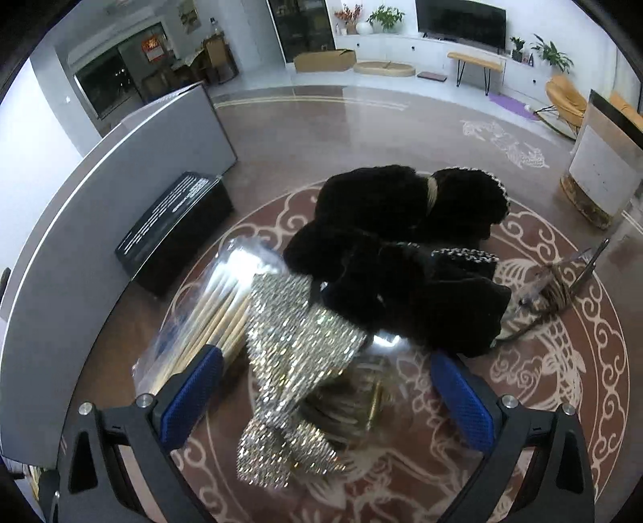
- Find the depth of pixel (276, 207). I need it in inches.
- 7.6 in.
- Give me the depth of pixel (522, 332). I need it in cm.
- Approximately 10.9 cm.
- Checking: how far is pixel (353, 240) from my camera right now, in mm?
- Its depth is about 100 mm.
